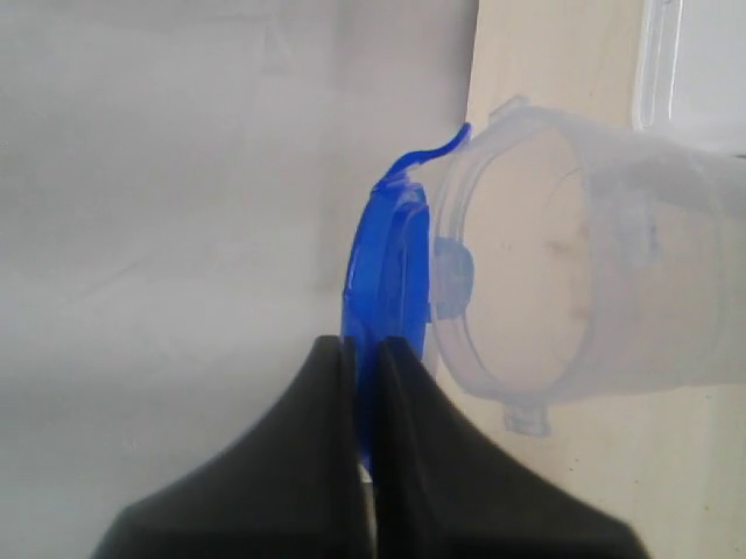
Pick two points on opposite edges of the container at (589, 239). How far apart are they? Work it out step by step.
Physical size ≈ 17.3 cm
Edges: (587, 120), (587, 396)
Size in pixels = 396 - 120 = 276 px
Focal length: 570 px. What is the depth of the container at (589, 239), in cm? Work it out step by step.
Depth = focal length × physical size / size in pixels = 570 × 17.3 / 276 = 35.7 cm
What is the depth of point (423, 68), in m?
0.509
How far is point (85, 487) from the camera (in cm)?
45.2
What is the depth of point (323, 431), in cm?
7.8
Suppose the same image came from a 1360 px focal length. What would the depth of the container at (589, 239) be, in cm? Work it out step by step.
Depth = focal length × physical size / size in pixels = 1360 × 17.3 / 276 = 85.2 cm
